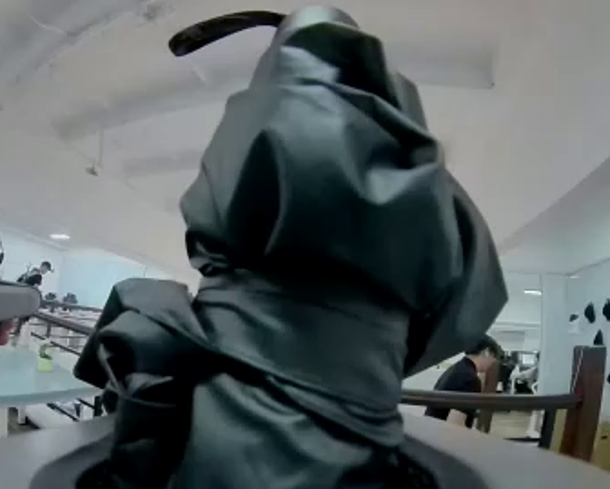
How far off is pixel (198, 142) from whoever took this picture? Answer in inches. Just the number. 142.4
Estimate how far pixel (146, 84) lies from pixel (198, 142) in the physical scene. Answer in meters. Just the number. 1.206
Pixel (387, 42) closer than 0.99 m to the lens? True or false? False.
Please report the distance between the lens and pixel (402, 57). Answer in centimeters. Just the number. 223.8
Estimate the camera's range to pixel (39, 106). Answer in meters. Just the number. 2.311
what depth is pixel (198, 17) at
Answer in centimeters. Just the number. 177.9
